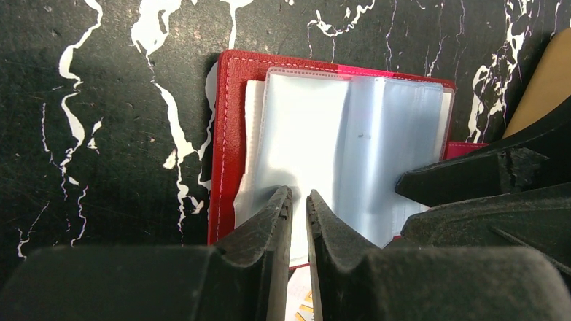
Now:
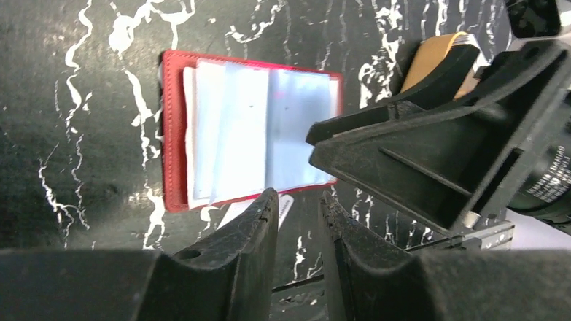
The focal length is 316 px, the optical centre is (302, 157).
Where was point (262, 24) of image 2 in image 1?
[359, 8]
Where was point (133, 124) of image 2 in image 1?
[165, 166]
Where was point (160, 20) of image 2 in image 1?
[214, 1]
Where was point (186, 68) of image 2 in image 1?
[249, 83]
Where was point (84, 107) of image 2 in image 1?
[90, 144]
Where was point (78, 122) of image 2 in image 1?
[80, 169]
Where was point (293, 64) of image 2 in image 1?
[394, 69]
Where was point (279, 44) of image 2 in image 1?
[379, 39]
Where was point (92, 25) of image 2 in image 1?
[103, 10]
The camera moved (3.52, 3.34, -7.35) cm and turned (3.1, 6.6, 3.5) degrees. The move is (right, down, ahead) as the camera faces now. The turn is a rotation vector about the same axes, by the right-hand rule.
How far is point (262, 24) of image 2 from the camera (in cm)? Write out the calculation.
Same point in image 1: (359, 8)
Lens distortion: small
With the camera's turn undone = (359, 8) rotated by (-3.1, -6.6, -3.5) degrees = (313, 28)
Disparity in x = 313 − 262 = 51 px
Pixels from centre = 313 − 302 = 11 px
Depth = (focal length × move right − pixels from centre × move ahead) / disparity = (316 × 3.52 − 11 × (-7.35)) / 51 = (1112.32 − (-80.85)) / 51 = 1193.17 / 51 = 23.4 cm
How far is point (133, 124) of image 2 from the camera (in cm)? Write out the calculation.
Same point in image 1: (165, 166)
Lens distortion: small
With the camera's turn undone = (165, 166) rotated by (-3.1, -6.6, -3.5) degrees = (120, 194)
Disparity in y = 194 − 124 = 70 px
Pixels from centre = 194 − 157 = 37 px
Depth = (focal length × move down − pixels from centre × move ahead) / disparity = (316 × 3.34 − 37 × (-7.35)) / 70 = (1055.44 − (-271.95)) / 70 = 1327.39 / 70 = 19.0 cm
